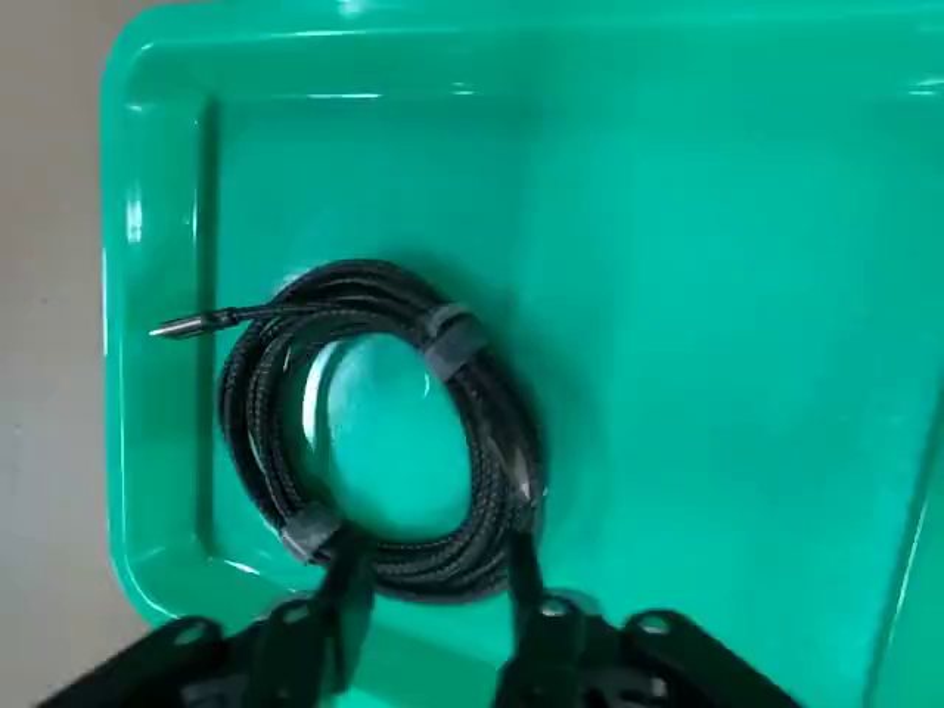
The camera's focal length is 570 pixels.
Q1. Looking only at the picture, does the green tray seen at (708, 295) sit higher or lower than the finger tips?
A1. higher

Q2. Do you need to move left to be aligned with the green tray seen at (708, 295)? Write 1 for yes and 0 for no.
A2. 0

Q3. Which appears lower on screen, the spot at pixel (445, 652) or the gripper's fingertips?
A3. the spot at pixel (445, 652)

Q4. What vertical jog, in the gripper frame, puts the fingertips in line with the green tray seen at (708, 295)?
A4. up by 7.1 cm

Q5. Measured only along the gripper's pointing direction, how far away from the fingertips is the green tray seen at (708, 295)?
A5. 3.1 cm

